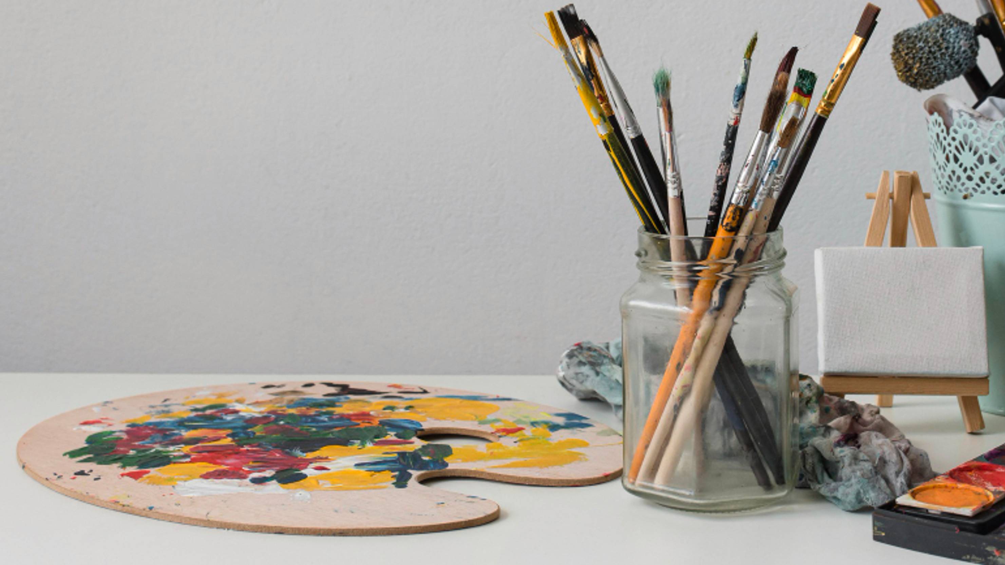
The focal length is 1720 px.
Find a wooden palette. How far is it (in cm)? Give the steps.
Pixel: (310, 454)
Opposite edges: (18, 460), (618, 454)
Span in the image = √((618 − 18)² + (460 − 454)²) = 600 px
Physical span ≈ 28.2 cm
Depth = focal length × physical span / span in the image = 1720 × 28.2 / 600 = 80.8 cm
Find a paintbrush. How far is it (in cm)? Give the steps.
Pixel: (716, 262)
Opposite edges: (633, 476), (794, 47)
Span in the image = √((794 − 633)² + (476 − 47)²) = 458 px
Physical span ≈ 19.9 cm
Depth = focal length × physical span / span in the image = 1720 × 19.9 / 458 = 74.7 cm
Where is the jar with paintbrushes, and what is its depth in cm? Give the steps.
Pixel: (708, 281)
Opposite edges: (716, 508), (751, 39)
Span in the image = √((751 − 716)² + (508 − 39)²) = 470 px
Physical span ≈ 20.6 cm
Depth = focal length × physical span / span in the image = 1720 × 20.6 / 470 = 75.4 cm
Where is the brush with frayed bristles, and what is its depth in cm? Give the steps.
Pixel: (738, 284)
Opposite edges: (663, 483), (808, 73)
Span in the image = √((808 − 663)² + (483 − 73)²) = 435 px
Physical span ≈ 18.9 cm
Depth = focal length × physical span / span in the image = 1720 × 18.9 / 435 = 74.7 cm
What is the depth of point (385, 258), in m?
1.25
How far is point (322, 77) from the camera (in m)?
1.24
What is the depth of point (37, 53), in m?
1.25
